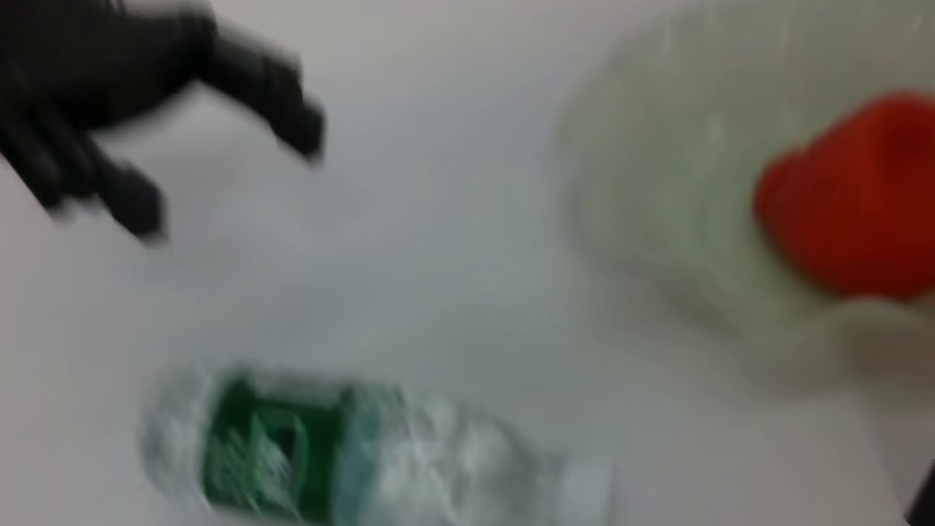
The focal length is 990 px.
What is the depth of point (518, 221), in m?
0.50
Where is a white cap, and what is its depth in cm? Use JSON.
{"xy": [587, 482], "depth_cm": 39.0}
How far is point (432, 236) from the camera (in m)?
0.51
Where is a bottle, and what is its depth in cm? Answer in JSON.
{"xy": [396, 466], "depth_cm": 36.6}
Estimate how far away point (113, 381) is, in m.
0.47
